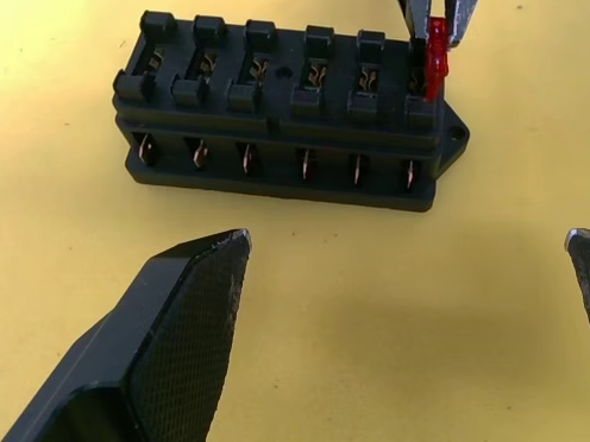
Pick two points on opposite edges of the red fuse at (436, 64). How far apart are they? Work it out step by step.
True size ≈ 1.9 cm
Edges: (436, 17), (436, 95)
Size in pixels = 95 − 17 = 78 px
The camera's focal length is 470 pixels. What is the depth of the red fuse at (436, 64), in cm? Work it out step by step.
Depth = focal length × true size ÷ size in pixels = 470 × 1.9 ÷ 78 = 11.4 cm
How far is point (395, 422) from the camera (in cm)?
11.0
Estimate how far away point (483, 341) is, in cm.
11.7
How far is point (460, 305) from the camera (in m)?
0.12
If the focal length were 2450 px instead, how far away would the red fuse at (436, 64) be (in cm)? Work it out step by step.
Depth = focal length × true size ÷ size in pixels = 2450 × 1.9 ÷ 78 = 59.7 cm
